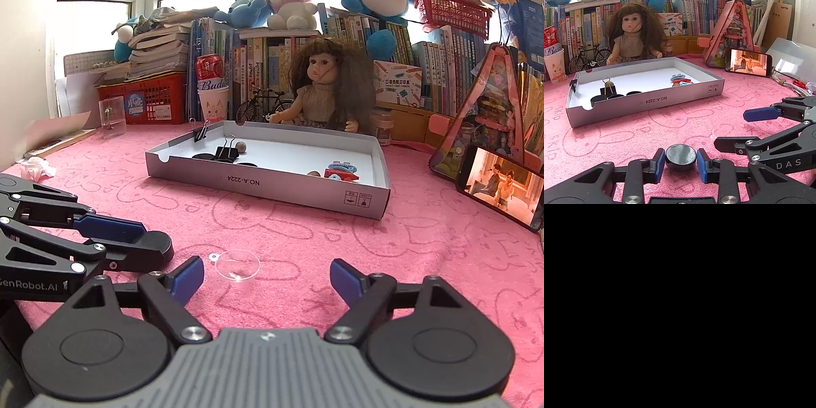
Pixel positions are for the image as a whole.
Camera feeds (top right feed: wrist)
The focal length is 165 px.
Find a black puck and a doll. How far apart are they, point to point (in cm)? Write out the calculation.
Black puck: pixel (681, 157), depth ≈ 15.8 cm
Doll: pixel (632, 37), depth ≈ 46.9 cm
Gap in the image plane ≈ 32.5 cm
Depth gap = 46.9 − 15.8 = 31.1 cm
Distance = √(gap in the image plane² + depth gap²) = √(32.5² + 31.1²) = 45.0 cm
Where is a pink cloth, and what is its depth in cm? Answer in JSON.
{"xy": [661, 128], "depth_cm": 23.6}
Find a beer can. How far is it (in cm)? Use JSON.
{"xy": [549, 39], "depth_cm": 32.9}
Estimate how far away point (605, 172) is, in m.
0.081
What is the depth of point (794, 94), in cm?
38.8
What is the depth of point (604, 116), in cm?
23.7
